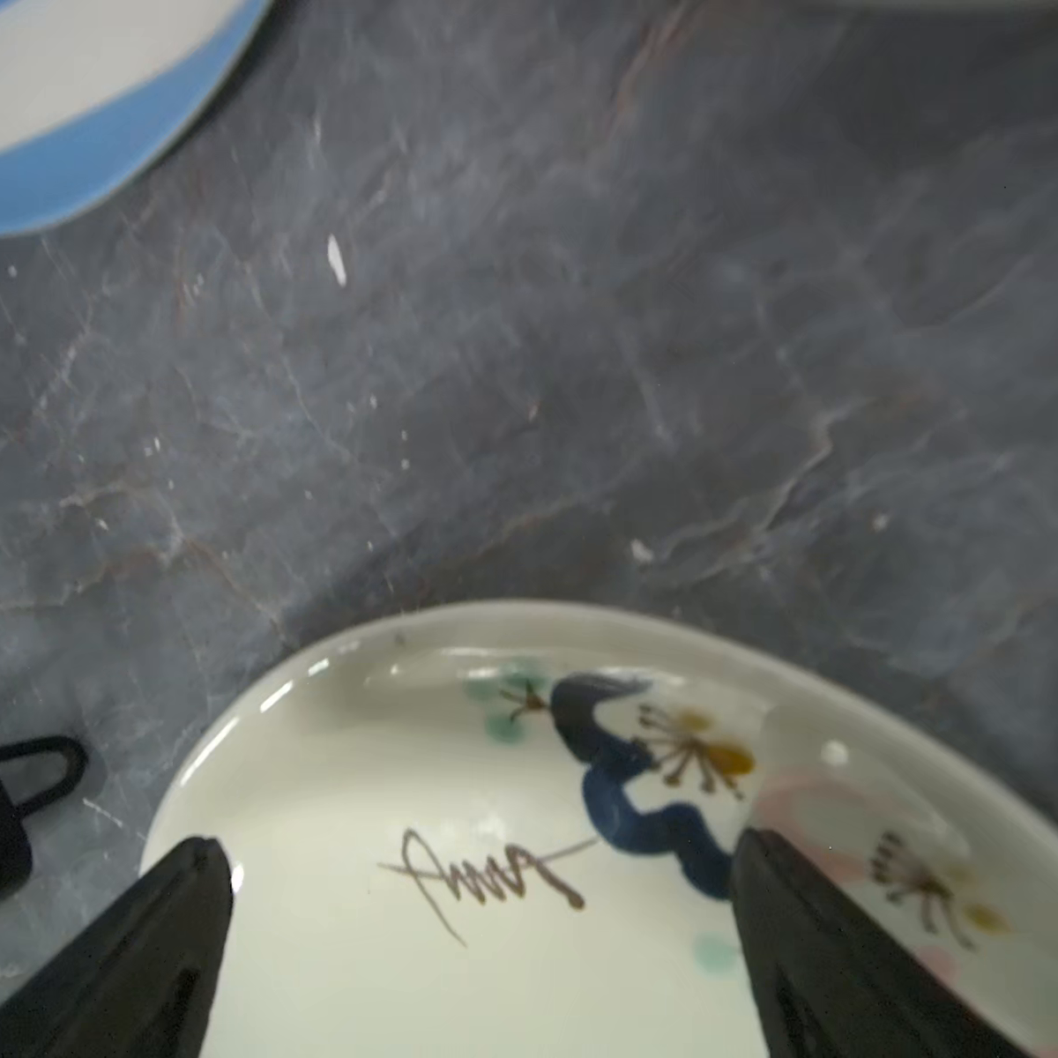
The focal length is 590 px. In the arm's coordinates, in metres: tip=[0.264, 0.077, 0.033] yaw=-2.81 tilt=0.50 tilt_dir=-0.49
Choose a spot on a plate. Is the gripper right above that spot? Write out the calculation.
Plate: pixel (476, 795)
Going straight down, the gripper lands at: (519, 803)
Offset right in the image: about -0.009 m
Offset up in the image: about 0.000 m
Image right, in the arm's axes = (cos(yaw), sin(yaw)) = (cos(-2.81), sin(-2.81)) = (-0.946, -0.326)
Image up, in the arm's axes = (-sin(yaw), cos(yaw)) = (0.326, -0.946)
Move = offset right * image right + offset up * image up = -0.009 * (-0.946, -0.326) + 0.000 * (0.326, -0.946) = (0.009, 0.003) m
Target = tip + move = (0.264, 0.077) + (0.009, 0.003) = (0.273, 0.080) m
Distance to move = sqrt(0.009^2 + 0.003^2) = 0.009 m
Lined up (within 0.02 m)? 0.009 < 0.02, so yes
